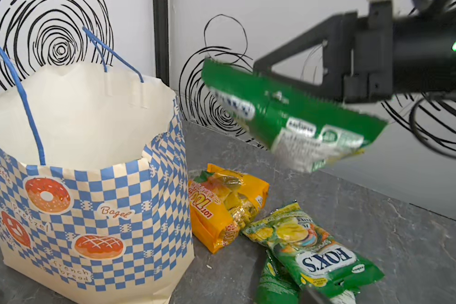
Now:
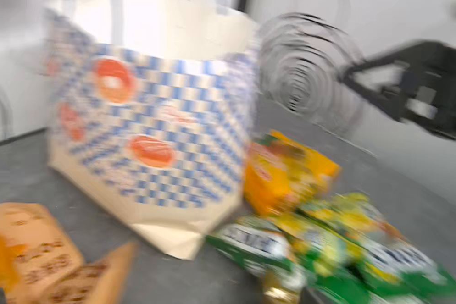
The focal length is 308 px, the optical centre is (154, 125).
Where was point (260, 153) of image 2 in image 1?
[199, 191]
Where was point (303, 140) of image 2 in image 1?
[237, 165]
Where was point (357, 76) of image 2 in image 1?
moved
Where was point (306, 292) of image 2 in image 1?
on the gripper
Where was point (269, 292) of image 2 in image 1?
out of view
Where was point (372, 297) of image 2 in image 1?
out of view
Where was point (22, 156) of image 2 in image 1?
out of view
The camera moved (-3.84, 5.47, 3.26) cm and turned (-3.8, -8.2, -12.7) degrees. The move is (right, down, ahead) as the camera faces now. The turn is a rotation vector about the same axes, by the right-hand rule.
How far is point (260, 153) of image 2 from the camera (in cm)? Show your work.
Same point in image 1: (199, 191)
Lens distortion: small, but non-square pixels can throw off triangulation
Depth: about 48.7 cm
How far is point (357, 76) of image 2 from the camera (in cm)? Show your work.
Same point in image 1: it moved, so can't triangulate
Depth: about 32.4 cm
